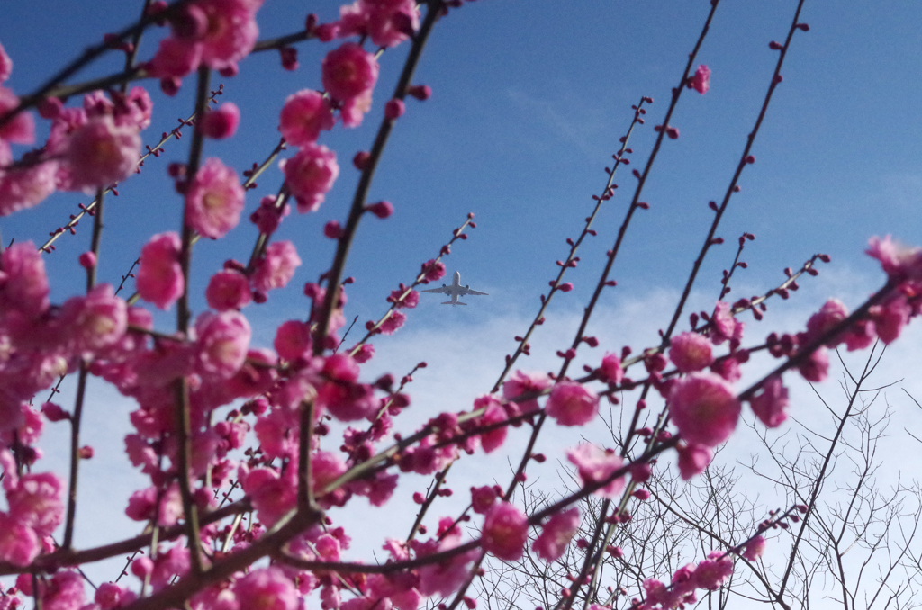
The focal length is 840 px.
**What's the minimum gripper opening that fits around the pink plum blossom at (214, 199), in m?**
Close to 0.024 m.

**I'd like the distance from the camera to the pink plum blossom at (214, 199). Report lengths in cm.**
25.6 cm.

